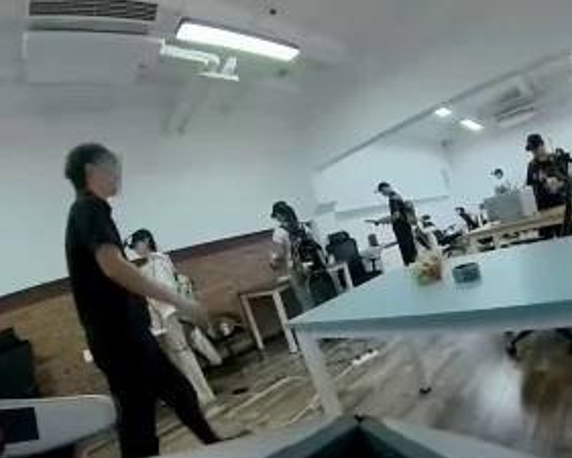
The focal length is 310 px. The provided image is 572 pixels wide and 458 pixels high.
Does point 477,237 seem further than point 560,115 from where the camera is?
No

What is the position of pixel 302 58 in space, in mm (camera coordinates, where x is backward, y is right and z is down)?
(-3748, 137, -2160)

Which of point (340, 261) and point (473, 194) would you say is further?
point (473, 194)

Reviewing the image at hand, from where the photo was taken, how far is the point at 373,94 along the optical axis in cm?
357.8

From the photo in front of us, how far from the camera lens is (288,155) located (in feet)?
15.015

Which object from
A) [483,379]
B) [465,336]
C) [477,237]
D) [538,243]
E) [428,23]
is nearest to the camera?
[538,243]

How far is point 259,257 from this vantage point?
4.051 metres

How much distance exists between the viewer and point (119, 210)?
126.89 inches

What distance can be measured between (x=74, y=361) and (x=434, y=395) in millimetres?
3135

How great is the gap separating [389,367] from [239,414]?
1.158m

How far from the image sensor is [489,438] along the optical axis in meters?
0.926

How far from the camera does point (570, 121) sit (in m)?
4.022

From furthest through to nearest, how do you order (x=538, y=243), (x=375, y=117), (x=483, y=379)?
(x=375, y=117) → (x=483, y=379) → (x=538, y=243)

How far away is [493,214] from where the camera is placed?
2493 mm

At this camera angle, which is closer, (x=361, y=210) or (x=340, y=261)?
(x=340, y=261)

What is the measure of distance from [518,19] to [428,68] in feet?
3.433

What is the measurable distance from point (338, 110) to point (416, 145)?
109.07 inches

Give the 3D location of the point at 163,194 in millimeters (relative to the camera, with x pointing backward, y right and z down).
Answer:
(-3514, -1374, -400)

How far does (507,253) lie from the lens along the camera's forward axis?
1.050 meters

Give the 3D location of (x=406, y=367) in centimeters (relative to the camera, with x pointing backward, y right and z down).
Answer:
(-189.1, 81.3, 96.4)

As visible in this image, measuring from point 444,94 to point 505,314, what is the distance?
3069 mm

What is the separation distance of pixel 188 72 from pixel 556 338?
4.171m

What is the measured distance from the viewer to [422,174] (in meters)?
5.943
